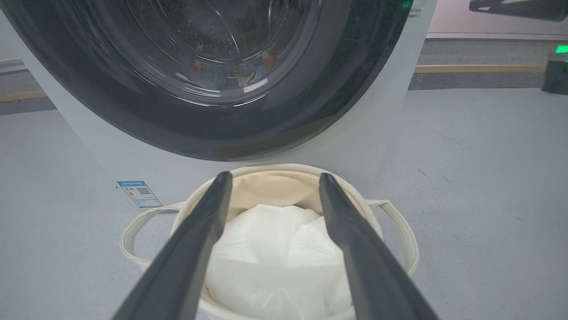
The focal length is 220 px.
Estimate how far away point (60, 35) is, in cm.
26.3
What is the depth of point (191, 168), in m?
0.470
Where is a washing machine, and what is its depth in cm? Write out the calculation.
Location: (200, 88)
Opposite edges: (54, 103), (402, 103)
Size in pixels = 402 − 54 = 348 px
Actual size ≈ 59.9 cm
Distance from the camera = focal length × actual size / size in pixels = 220 × 59.9 / 348 = 37.9 cm
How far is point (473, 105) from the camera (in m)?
0.939
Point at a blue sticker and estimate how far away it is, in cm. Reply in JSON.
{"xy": [135, 188], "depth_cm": 51.8}
